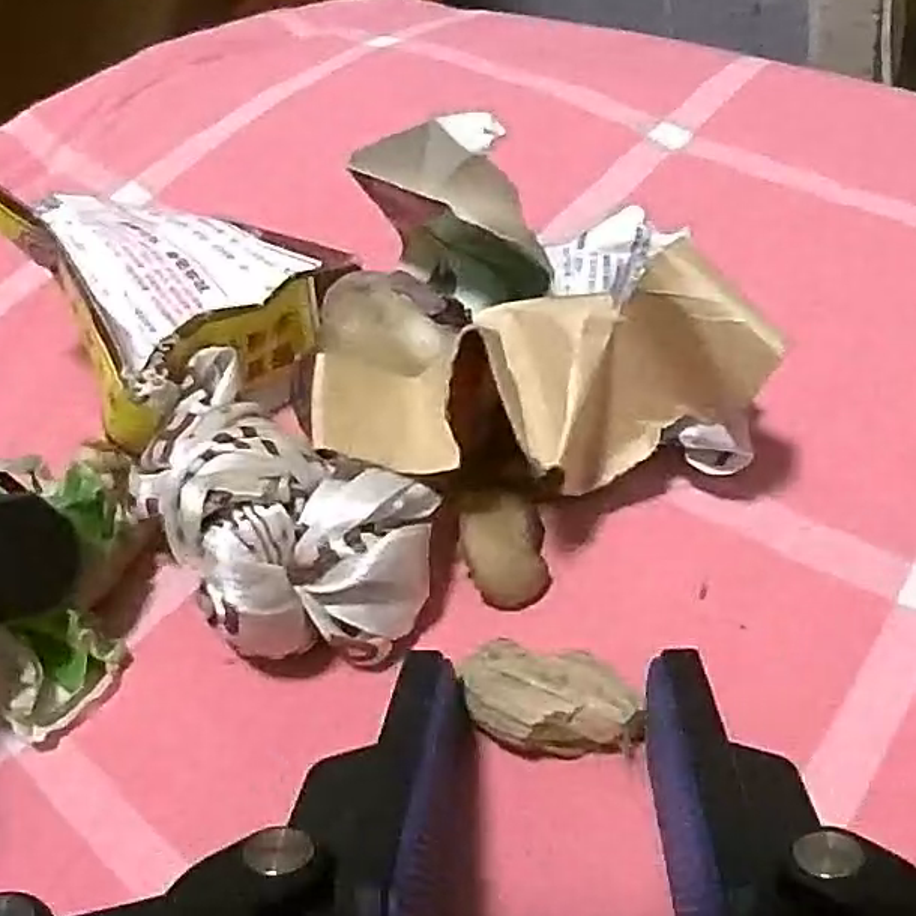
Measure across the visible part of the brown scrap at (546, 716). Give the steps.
True span ≈ 1.5 cm
Opposite edges: (540, 757), (556, 651)
Apparent span = √((556 − 540)² + (757 − 651)²) = 107 px
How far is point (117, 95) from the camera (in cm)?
25.8
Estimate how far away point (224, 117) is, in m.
0.247
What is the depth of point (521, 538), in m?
0.141
